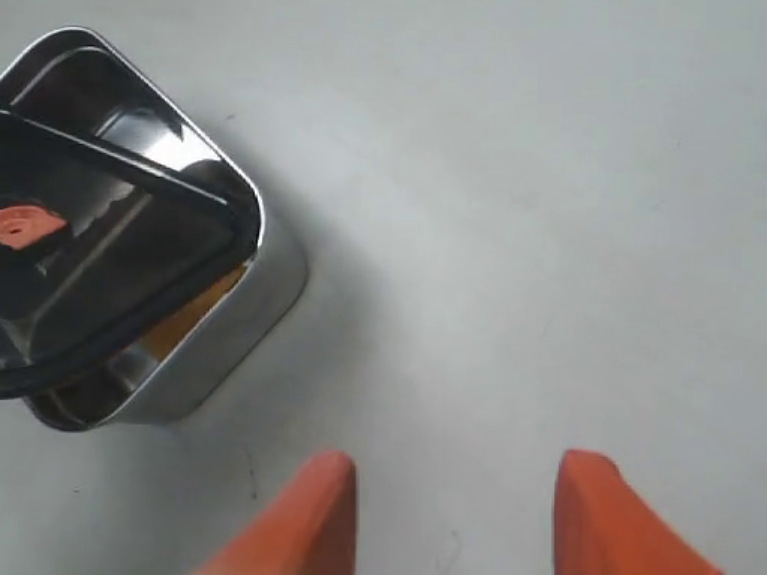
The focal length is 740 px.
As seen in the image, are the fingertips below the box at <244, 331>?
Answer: yes
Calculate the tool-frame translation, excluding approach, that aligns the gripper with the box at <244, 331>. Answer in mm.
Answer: left 109 millimeters and down 72 millimeters
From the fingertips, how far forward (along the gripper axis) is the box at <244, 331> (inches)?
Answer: approximately 10.0 inches
